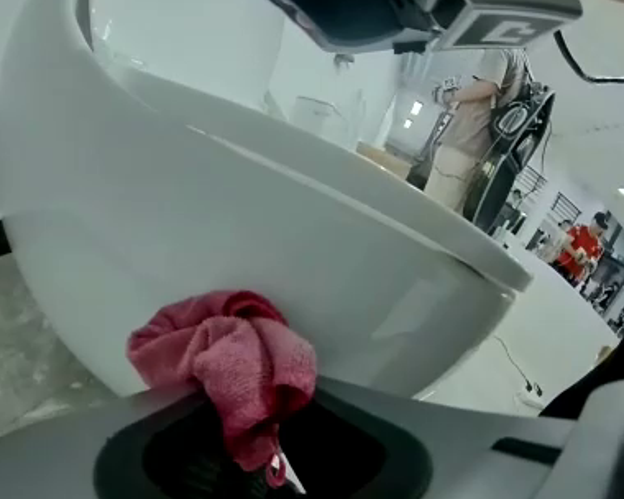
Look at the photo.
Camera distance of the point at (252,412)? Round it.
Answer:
about 3 in
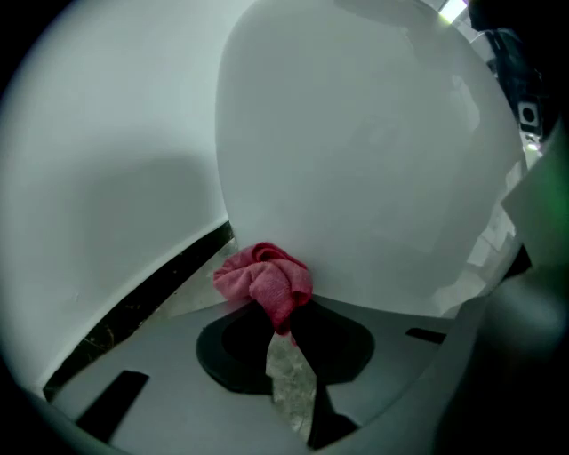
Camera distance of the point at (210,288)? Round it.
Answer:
about 13 in
